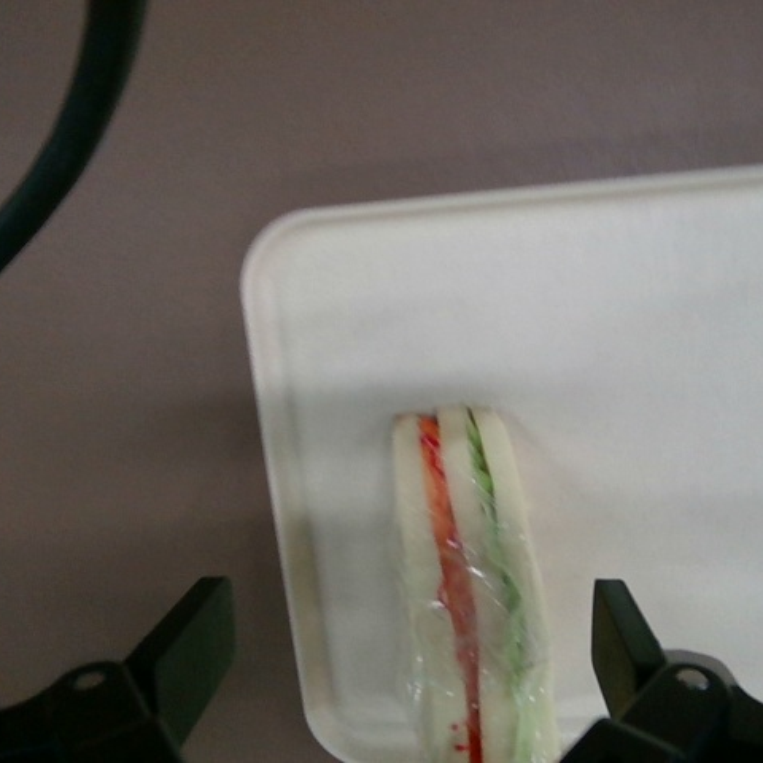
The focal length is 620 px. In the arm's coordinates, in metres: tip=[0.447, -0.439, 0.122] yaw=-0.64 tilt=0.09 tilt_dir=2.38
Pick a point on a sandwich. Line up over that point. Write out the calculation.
Sandwich: at (471, 579)
Spot straight below the gripper: (447, 496)
Offset right in the image ≈ 0.010 m
Offset up in the image ≈ -0.024 m
Image right, in the arm's axes = (cos(yaw), sin(yaw)) = (cos(-0.64), sin(-0.64)) = (0.802, -0.597)
Image up, in the arm's axes = (-sin(yaw), cos(yaw)) = (0.597, 0.802)
Move = offset right × image right + offset up × image up = 0.010 × (0.802, -0.597) + (-0.024) × (0.597, 0.802) = (-0.006, -0.025) m
Target = tip + move = (0.447, -0.439) + (-0.006, -0.025) = (0.441, -0.464) m
Length of the move = √((-0.006)² + (-0.025)²) = 0.026 m
Lined up before moving (within 0.02 m)? 0.026 ≥ 0.02, so no
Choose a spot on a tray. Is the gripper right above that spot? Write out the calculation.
Tray: at (719, 358)
Spot straight below the gripper: (447, 496)
Offset right in the image ≈ 0.113 m
Offset up in the image ≈ 0.048 m
Image right, in the arm's axes = (cos(yaw), sin(yaw)) = (cos(-0.64), sin(-0.64)) = (0.802, -0.597)
Image up, in the arm's axes = (-sin(yaw), cos(yaw)) = (0.597, 0.802)
Move = offset right × image right + offset up × image up = 0.113 × (0.802, -0.597) + 0.048 × (0.597, 0.802) = (0.119, -0.029) m
Target = tip + move = (0.447, -0.439) + (0.119, -0.029) = (0.566, -0.468) m
Length of the move = √(0.119² + (-0.029)²) = 0.122 m
Lined up (within 0.02 m)? 0.122 ≥ 0.02, so no
